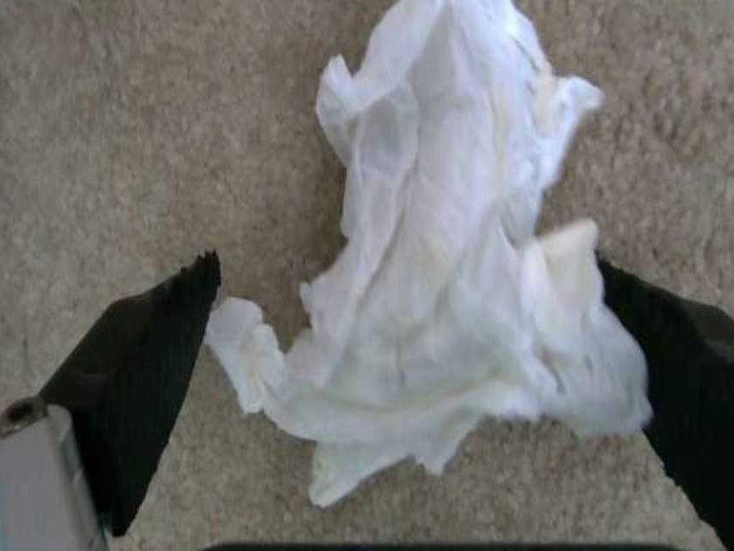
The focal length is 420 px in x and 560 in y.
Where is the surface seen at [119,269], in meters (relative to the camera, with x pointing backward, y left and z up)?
(-0.131, 0.079, 0.002)

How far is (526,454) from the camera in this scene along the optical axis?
0.409ft

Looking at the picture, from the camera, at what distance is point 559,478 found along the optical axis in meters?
0.124

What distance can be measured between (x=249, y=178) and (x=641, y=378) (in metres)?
0.109

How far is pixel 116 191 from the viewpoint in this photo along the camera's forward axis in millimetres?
129

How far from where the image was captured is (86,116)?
0.421 feet

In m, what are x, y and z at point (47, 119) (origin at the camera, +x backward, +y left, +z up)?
(-0.129, 0.101, 0.037)

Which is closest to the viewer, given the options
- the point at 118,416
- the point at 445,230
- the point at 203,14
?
the point at 118,416

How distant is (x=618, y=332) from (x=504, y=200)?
3.5cm

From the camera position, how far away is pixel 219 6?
4.81 inches

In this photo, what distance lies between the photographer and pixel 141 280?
130mm

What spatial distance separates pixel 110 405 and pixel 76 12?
4.16 inches

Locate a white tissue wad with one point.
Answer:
(453, 285)

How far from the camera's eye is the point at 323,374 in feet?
0.351

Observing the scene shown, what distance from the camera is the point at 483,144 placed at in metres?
0.105

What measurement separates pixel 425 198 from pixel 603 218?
53 millimetres

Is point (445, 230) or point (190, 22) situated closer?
point (445, 230)

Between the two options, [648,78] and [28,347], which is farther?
[28,347]
